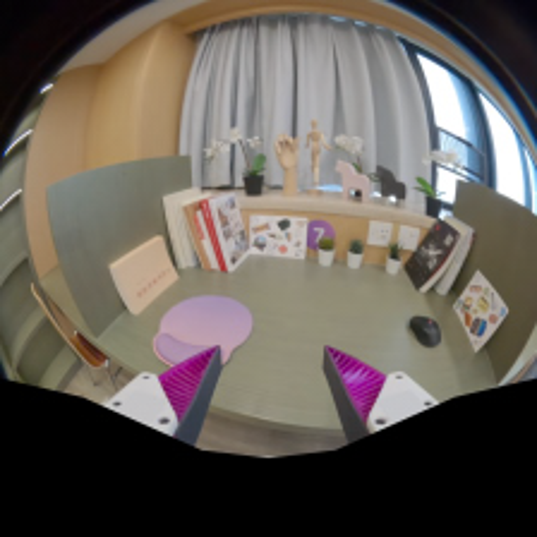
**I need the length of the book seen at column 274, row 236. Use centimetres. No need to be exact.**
20 cm

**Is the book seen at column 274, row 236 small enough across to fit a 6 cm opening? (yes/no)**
No

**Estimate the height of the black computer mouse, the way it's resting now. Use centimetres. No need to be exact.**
4 cm

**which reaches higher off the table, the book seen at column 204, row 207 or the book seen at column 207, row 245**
The book seen at column 204, row 207

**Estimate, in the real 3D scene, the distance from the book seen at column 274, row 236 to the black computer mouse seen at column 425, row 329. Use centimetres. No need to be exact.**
59 cm

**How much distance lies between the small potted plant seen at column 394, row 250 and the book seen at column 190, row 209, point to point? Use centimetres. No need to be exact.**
69 cm

